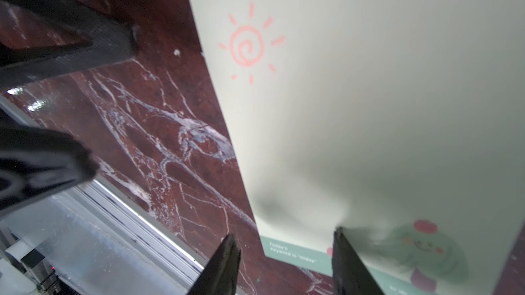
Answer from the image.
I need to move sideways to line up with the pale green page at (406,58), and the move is 31 millimeters to the right.
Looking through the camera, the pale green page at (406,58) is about 57 millimeters away.
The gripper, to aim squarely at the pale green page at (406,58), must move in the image up.
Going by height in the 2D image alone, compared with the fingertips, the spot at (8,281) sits lower.
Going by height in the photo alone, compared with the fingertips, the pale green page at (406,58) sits higher.
